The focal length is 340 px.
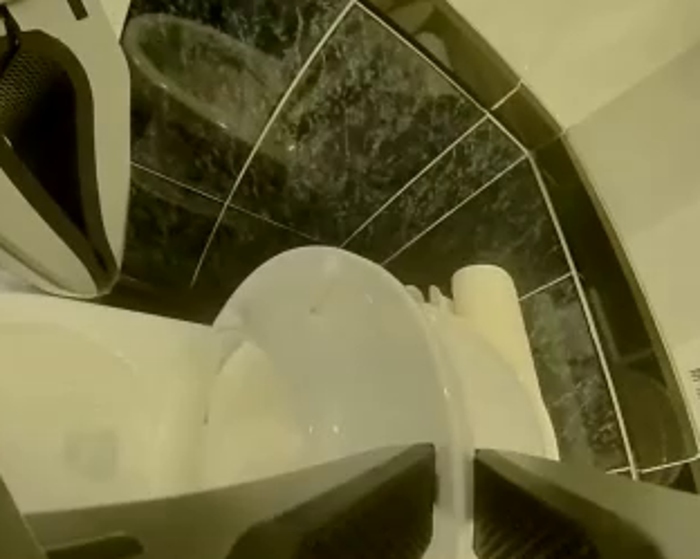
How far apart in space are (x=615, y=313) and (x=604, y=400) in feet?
0.314

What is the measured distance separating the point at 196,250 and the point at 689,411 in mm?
852

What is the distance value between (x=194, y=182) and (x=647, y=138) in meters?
0.685

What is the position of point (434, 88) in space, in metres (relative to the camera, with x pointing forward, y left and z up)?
(0.399, -0.098, 0.251)

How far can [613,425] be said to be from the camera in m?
0.251

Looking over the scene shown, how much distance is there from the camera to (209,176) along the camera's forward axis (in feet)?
1.843

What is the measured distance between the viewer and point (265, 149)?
511 mm

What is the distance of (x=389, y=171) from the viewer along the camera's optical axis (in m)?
0.529

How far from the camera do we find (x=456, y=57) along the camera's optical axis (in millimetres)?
357

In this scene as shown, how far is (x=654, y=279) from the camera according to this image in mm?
253

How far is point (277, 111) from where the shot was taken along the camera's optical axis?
1.489ft

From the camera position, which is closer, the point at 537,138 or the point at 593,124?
the point at 593,124

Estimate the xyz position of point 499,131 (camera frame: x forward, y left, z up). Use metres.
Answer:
(0.437, -0.208, 0.221)

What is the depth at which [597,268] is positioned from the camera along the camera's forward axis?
31.4 centimetres

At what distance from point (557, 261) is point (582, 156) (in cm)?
16.2

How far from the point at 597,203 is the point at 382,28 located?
1.105ft

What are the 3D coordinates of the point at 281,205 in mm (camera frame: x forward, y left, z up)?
(613, 123, 130)

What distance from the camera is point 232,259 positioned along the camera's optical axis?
763 millimetres

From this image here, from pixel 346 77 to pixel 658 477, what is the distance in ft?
1.843

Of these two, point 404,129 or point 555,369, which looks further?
point 404,129

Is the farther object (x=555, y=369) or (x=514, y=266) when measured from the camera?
(x=514, y=266)
